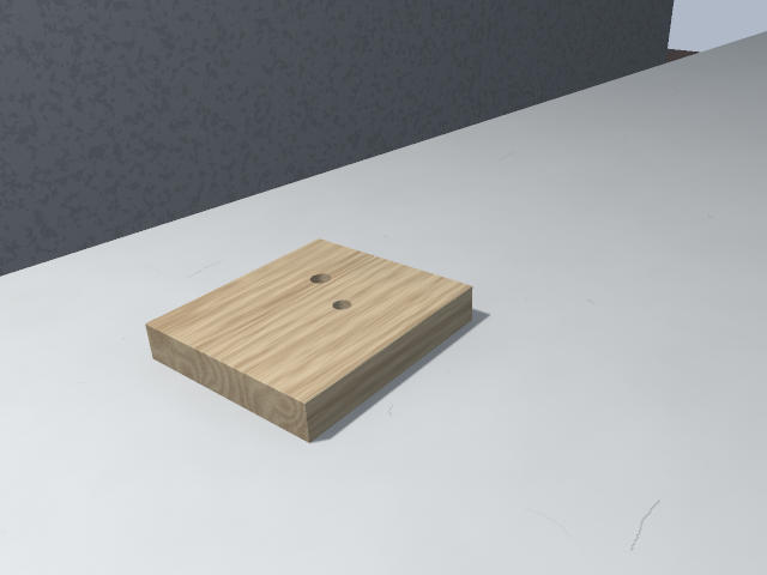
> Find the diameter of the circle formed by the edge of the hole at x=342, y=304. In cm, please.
0.9
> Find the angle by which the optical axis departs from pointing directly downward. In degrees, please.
62
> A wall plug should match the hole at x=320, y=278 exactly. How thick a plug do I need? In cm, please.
1.0
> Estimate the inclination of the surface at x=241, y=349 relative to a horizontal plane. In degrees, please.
0
